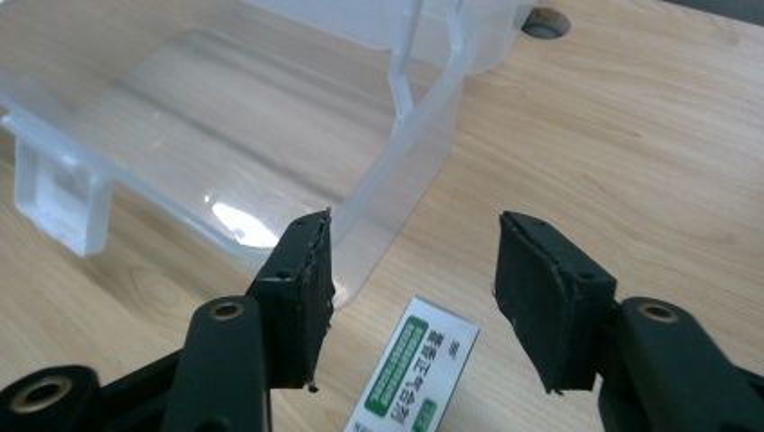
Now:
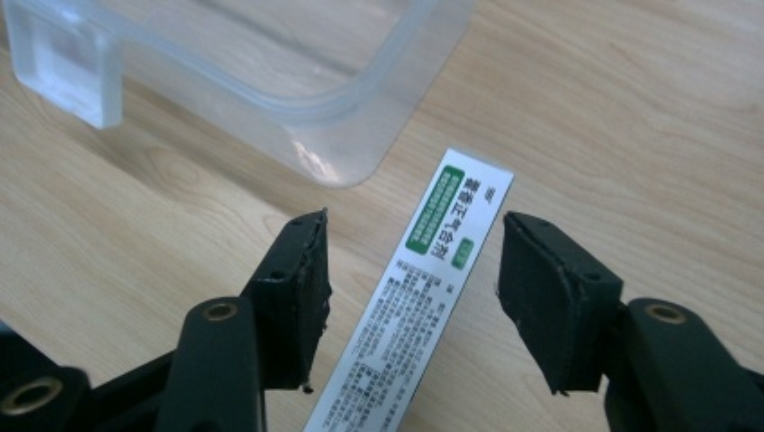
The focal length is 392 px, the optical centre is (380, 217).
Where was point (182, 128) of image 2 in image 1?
[169, 248]
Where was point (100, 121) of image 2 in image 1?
[82, 249]
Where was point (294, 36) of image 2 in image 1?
[286, 163]
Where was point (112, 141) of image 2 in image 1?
[98, 259]
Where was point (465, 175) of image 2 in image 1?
[429, 327]
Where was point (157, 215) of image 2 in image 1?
[129, 338]
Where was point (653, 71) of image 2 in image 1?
[626, 200]
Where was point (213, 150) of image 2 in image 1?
[196, 271]
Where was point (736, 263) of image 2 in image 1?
hidden
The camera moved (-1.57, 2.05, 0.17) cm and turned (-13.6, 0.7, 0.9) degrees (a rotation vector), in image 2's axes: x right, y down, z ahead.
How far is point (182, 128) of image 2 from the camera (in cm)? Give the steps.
In image 1: (169, 248)
Lens distortion: small
With the camera's turn undone = (169, 248) rotated by (13.6, -0.7, -0.9) degrees = (161, 158)
Shift in y = 158 − 128 = 30 px
Pixels from centre = 158 − 217 = -59 px
Depth = (focal length × move down − pixels from centre × move ahead) / shift = (392 × 2.05 − (-59) × 0.17) / 30 = (803.6 − (-10.03)) / 30 = 813.63 / 30 = 27.1 cm
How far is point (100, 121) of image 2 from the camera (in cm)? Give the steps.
In image 1: (82, 249)
Lens distortion: small
With the camera's turn undone = (82, 249) rotated by (13.6, -0.7, -0.9) degrees = (72, 160)
Shift in y = 160 − 121 = 39 px
Pixels from centre = 160 − 217 = -57 px
Depth = (focal length × move down − pixels from centre × move ahead) / shift = (392 × 2.05 − (-57) × 0.17) / 39 = (803.6 − (-9.69)) / 39 = 813.29 / 39 = 20.9 cm
